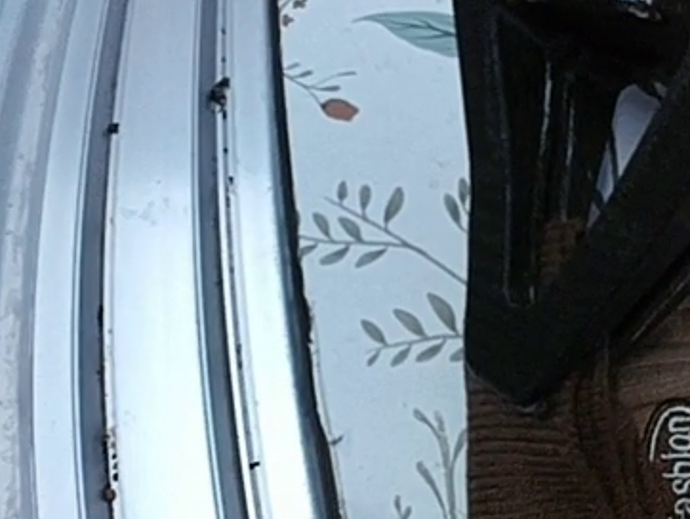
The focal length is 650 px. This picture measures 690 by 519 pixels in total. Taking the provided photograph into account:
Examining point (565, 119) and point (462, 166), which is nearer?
point (565, 119)

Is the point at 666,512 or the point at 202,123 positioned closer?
the point at 666,512

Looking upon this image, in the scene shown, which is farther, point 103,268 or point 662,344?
point 103,268

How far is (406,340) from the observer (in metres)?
0.122

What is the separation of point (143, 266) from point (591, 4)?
10.3cm

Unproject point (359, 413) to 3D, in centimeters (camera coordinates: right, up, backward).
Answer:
(0.2, -2.8, -11.8)

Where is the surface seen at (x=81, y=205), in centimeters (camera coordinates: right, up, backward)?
(-6.3, 1.2, -14.6)

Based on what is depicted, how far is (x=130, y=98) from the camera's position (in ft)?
0.515

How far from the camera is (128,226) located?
0.464ft

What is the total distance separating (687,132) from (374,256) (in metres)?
0.072

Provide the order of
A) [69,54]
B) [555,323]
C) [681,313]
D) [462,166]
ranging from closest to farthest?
1. [555,323]
2. [681,313]
3. [462,166]
4. [69,54]

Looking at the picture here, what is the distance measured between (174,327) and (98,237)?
30 mm

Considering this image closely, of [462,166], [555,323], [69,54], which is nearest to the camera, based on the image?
[555,323]

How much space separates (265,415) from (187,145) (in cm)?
6.6

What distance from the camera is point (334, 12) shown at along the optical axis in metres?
0.159

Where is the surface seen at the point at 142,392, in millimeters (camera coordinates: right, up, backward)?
(-41, -26, -125)

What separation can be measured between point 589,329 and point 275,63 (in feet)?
0.341

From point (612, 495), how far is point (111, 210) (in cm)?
12.0

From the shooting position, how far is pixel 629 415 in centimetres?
10.3

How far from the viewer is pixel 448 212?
5.18 inches

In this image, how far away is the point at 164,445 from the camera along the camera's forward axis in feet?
0.395

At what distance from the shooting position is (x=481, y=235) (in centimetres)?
10.1

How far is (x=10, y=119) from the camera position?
0.159 metres
